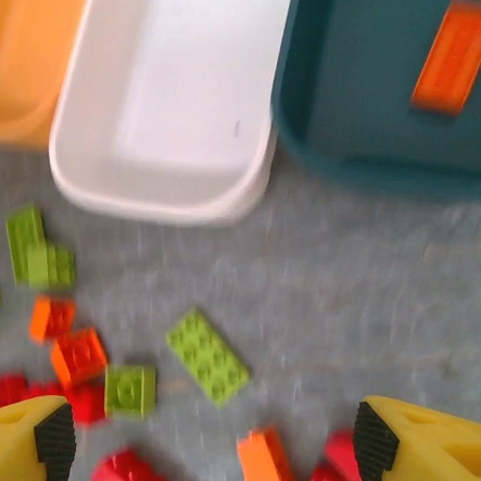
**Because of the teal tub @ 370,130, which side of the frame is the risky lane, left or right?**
right

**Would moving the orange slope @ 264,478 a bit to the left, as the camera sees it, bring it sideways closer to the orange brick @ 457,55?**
no

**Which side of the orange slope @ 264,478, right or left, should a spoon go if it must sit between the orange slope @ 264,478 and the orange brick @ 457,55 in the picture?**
right

